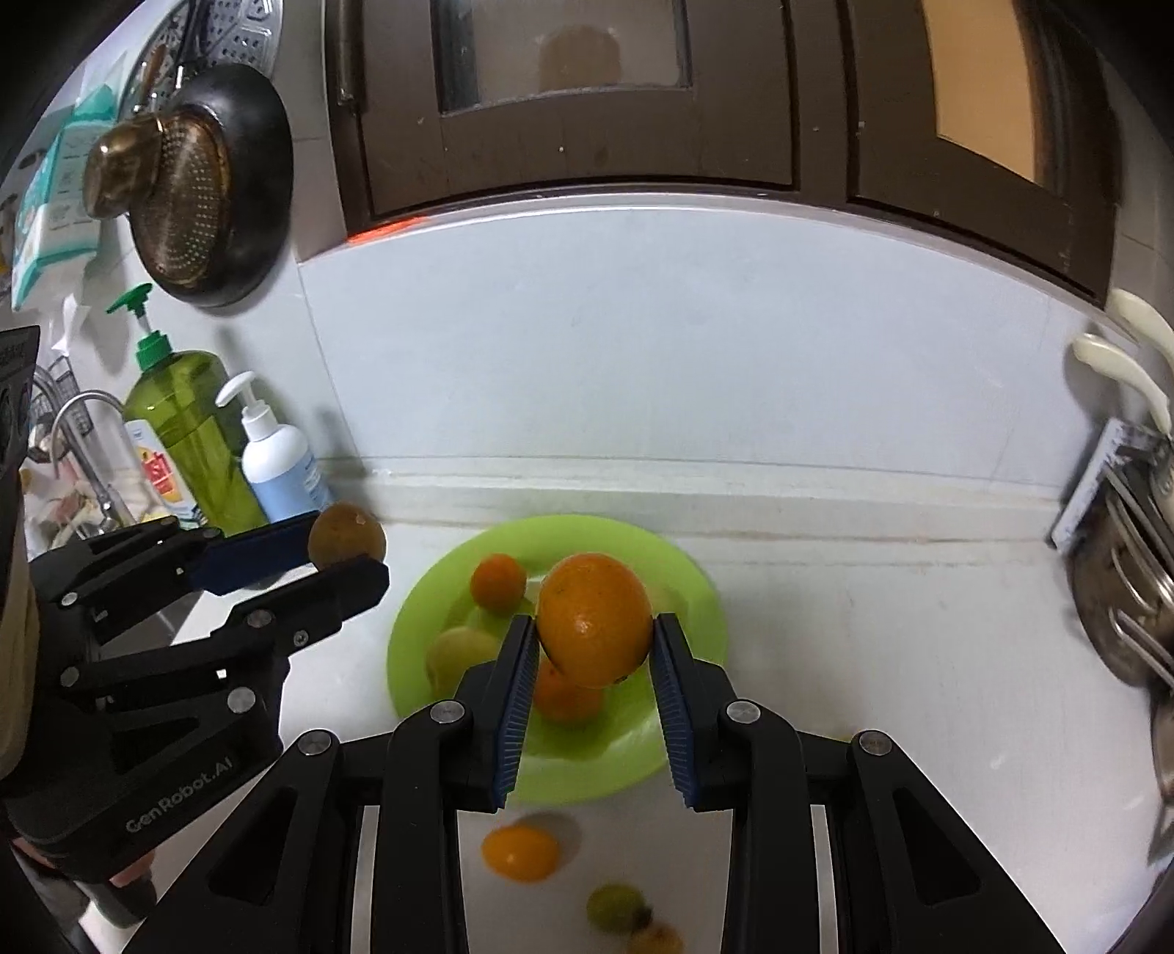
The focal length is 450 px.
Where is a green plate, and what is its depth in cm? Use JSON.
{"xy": [605, 756], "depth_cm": 21.7}
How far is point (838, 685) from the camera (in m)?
0.246
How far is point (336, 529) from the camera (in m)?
0.130
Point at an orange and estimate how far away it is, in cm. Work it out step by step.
Position in the image: (593, 604)
Edges: (594, 553), (594, 687)
Apparent size = 687 − 553 = 134 px
True size ≈ 3.5 cm
Distance = focal length × true size ÷ apparent size = 450 × 3.5 ÷ 134 = 11.8 cm
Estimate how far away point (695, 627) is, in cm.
27.3
